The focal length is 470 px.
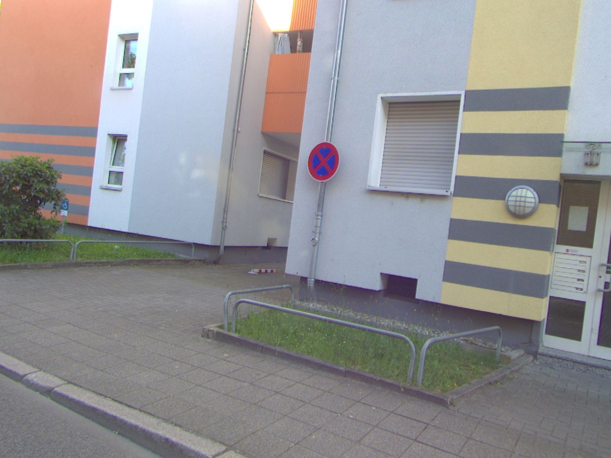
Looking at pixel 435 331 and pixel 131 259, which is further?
pixel 131 259

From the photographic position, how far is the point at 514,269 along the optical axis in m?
5.77

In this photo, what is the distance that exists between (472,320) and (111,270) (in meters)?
7.05

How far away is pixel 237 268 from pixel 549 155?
339 inches

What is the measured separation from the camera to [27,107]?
51.3 feet

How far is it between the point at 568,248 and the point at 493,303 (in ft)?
3.89

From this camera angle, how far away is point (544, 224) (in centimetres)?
563

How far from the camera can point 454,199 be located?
20.4 feet

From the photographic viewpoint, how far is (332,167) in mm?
7024

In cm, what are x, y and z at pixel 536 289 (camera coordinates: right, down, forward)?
(283, 72, 559)

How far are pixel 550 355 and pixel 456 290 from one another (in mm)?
1340

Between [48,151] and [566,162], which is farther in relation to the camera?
[48,151]

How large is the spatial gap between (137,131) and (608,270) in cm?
1187

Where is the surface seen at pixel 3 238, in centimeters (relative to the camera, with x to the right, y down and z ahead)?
(-575, 18, 919)

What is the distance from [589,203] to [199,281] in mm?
6929

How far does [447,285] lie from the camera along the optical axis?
620 cm

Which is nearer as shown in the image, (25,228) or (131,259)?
(25,228)

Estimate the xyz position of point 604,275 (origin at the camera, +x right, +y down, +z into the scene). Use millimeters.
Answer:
(3676, 546, 5572)

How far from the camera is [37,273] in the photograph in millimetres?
8514

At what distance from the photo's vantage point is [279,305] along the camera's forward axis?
769 cm

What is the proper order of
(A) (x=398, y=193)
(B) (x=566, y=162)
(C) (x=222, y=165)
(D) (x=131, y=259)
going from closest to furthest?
(B) (x=566, y=162), (A) (x=398, y=193), (D) (x=131, y=259), (C) (x=222, y=165)

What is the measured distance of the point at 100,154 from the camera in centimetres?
1397

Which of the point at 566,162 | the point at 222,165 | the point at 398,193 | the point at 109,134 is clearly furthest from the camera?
the point at 109,134
